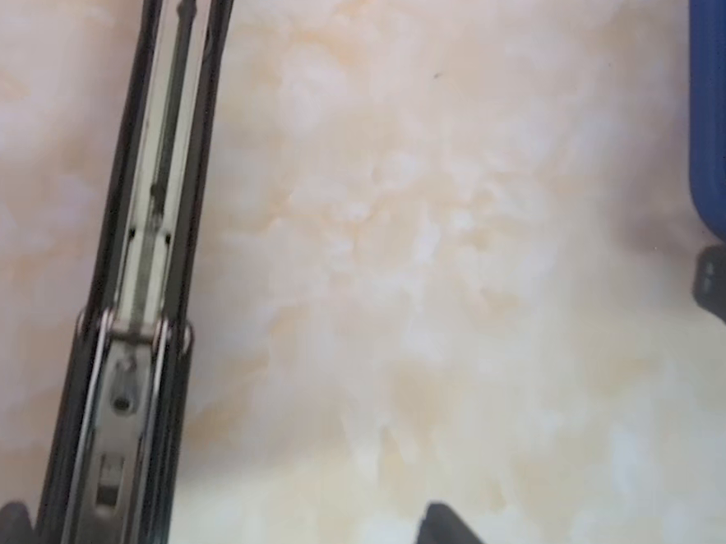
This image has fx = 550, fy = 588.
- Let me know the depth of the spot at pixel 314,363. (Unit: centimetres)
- Around 16.4 centimeters.
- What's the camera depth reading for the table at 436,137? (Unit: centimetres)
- About 18.6 centimeters.
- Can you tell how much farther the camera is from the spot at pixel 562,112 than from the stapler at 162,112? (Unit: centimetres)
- 6.6 centimeters behind.
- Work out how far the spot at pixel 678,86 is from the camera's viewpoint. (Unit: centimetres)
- Somewhere near 22.0 centimeters.
